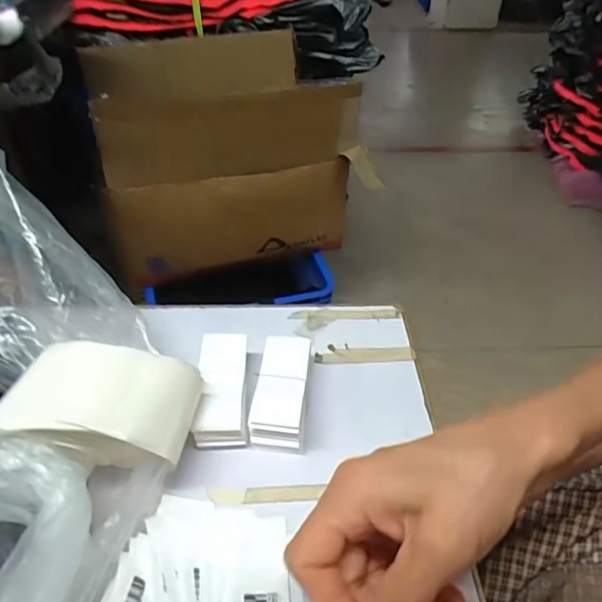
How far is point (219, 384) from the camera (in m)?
0.320
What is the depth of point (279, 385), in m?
0.319
